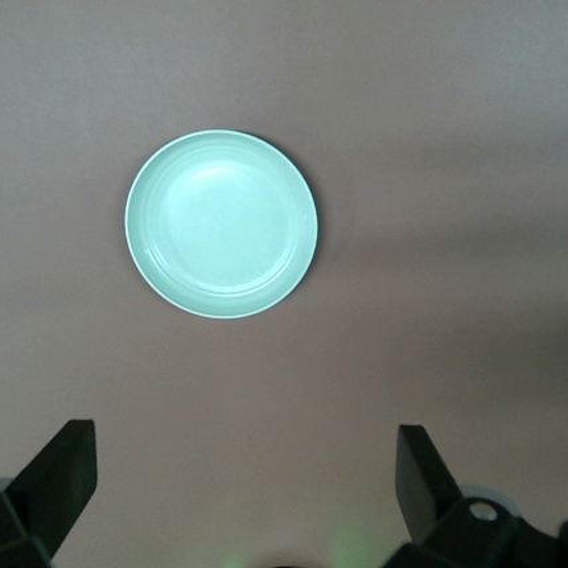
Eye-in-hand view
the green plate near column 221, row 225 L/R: Left.
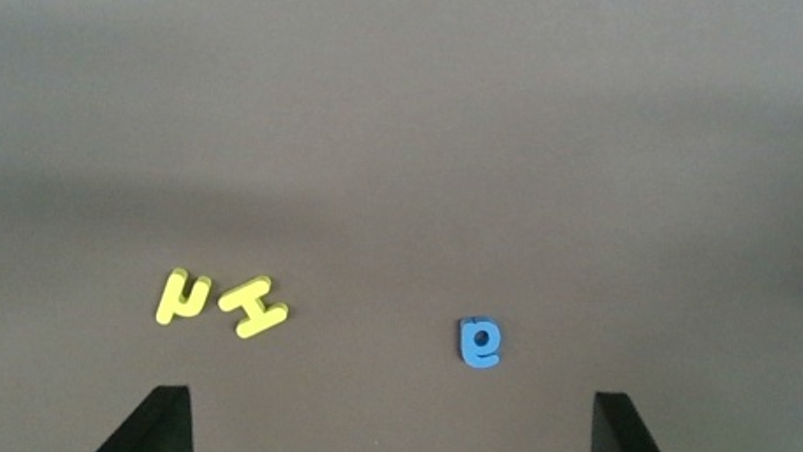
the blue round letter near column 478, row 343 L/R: Right.
